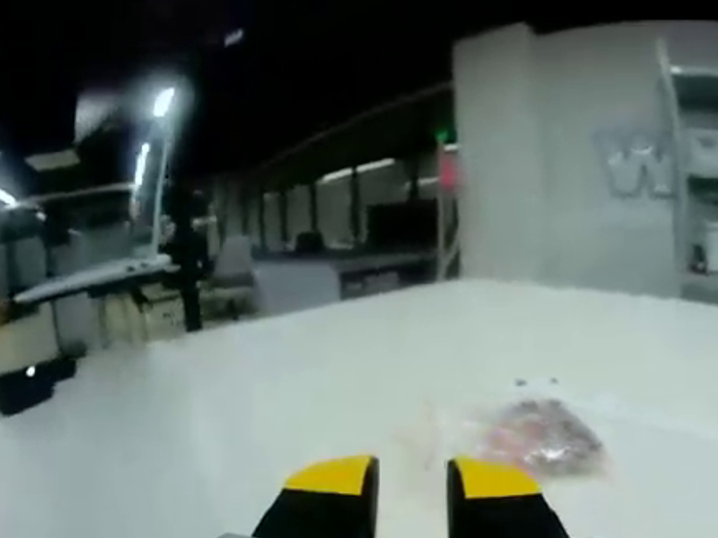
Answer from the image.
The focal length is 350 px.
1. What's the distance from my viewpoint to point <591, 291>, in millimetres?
745 millimetres
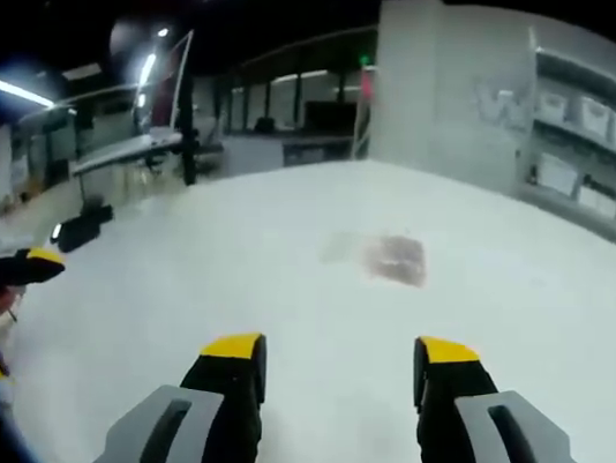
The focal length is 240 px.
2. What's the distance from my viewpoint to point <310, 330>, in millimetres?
194 millimetres
